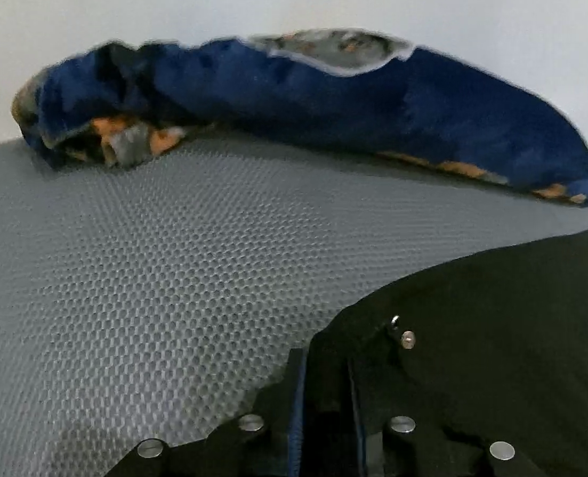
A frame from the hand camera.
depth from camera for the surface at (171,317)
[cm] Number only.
17.6
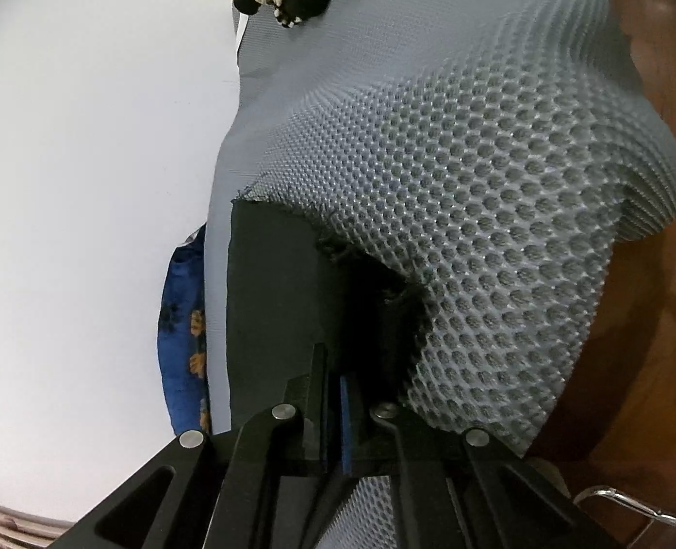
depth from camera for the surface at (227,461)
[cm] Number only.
6.4
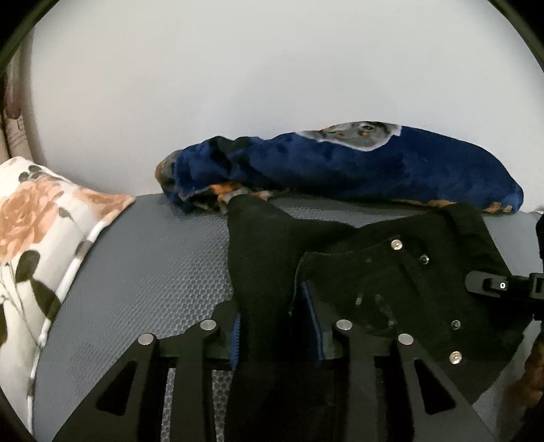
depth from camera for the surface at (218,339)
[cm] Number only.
7.2
